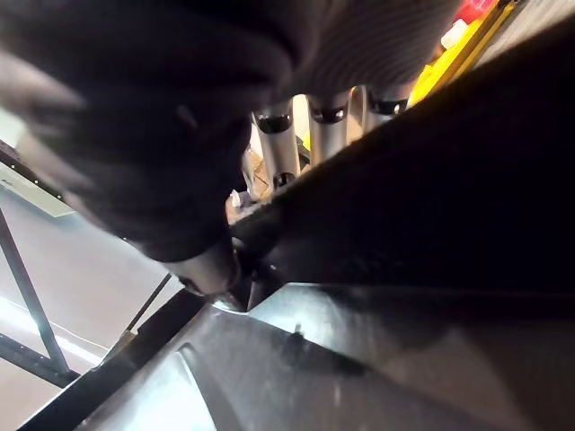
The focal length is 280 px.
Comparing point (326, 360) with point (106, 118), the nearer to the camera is point (106, 118).
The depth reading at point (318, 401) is 8 cm.
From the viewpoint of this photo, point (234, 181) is 7 cm away.
